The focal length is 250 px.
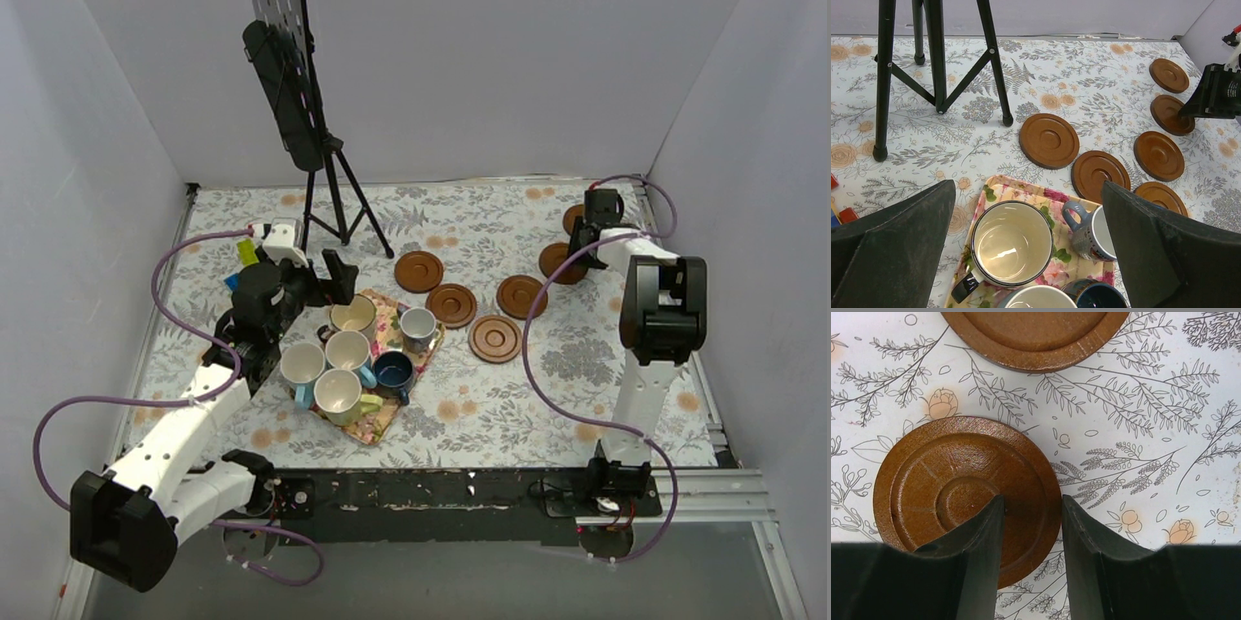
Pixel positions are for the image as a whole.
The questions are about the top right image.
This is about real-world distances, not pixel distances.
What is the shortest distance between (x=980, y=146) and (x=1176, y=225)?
358 mm

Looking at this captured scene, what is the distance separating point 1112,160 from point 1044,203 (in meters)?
0.158

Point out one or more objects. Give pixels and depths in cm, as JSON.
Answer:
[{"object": "grey-blue cup", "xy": [1090, 233], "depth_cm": 30.0}, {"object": "dark-rimmed cream cup", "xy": [1011, 242], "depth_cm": 34.5}]

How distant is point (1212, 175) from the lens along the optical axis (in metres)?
0.524

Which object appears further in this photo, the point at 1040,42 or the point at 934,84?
the point at 1040,42

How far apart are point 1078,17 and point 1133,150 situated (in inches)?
14.23

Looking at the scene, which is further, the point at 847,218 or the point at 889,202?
the point at 889,202

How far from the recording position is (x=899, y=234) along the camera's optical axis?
0.087m

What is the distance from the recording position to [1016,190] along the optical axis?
0.390 metres

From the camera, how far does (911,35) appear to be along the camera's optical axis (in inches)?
19.70

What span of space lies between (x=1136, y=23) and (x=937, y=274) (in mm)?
765

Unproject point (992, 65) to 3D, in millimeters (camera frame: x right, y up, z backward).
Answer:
(-50, 119, -329)

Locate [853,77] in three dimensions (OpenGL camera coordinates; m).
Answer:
(-0.295, 0.131, -0.412)

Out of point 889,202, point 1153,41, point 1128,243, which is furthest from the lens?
point 1153,41

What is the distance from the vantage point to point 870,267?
0.233ft

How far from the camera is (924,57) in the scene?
469mm

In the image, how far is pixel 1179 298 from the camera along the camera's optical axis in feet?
0.246

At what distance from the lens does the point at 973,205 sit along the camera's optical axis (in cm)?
36.6
